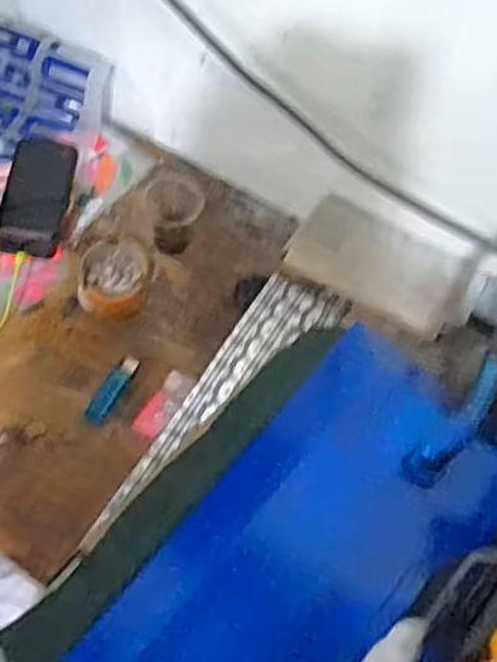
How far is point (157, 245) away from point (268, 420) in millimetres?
360

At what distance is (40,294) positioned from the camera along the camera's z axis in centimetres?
84.4

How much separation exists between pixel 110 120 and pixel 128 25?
0.19 meters

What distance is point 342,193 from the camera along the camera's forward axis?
84.4 centimetres

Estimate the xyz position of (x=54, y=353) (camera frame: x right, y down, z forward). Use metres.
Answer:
(-0.226, 0.026, 0.809)

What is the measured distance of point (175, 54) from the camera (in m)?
0.80

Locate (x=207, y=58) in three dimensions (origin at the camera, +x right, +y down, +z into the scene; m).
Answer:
(-0.046, -0.308, 0.779)

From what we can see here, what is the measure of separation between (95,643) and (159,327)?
41.0 cm

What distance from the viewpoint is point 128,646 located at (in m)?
0.48

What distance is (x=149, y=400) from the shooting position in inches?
30.77

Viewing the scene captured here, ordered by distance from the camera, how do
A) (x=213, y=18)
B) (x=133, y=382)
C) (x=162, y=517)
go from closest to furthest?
1. (x=162, y=517)
2. (x=213, y=18)
3. (x=133, y=382)

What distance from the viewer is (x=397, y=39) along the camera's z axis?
0.68 m

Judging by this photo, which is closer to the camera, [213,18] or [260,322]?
[213,18]

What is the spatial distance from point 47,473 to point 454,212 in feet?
1.67

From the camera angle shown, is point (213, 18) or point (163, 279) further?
point (163, 279)

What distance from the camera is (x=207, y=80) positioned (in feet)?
2.62

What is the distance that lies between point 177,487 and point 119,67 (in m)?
0.57

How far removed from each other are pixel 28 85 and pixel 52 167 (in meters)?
0.15

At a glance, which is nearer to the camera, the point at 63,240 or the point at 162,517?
the point at 162,517

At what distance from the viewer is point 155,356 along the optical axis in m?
0.82

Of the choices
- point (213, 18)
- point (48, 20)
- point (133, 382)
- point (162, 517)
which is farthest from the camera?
point (48, 20)

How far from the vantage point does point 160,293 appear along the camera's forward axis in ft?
2.80

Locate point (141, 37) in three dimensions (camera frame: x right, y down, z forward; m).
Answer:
(-0.125, -0.349, 0.805)
